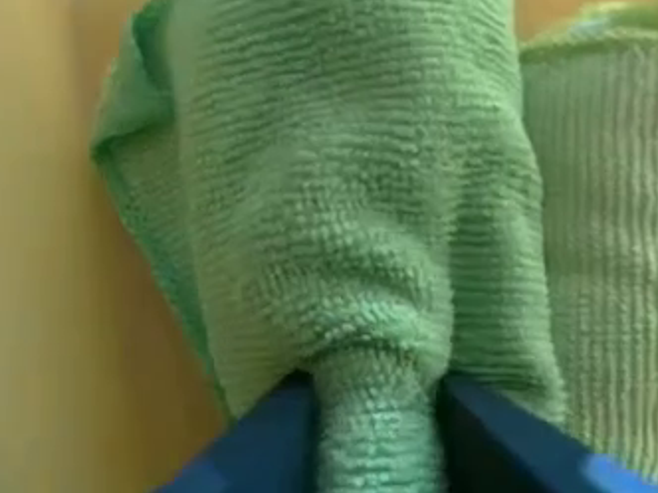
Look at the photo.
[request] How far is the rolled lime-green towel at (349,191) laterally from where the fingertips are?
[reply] Left: 5 mm.
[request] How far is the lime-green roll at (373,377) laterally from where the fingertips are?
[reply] Left: 2 mm.
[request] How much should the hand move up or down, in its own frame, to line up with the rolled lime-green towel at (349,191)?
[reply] Up: 36 mm.
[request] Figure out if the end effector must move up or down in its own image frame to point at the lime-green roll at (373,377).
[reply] Up.
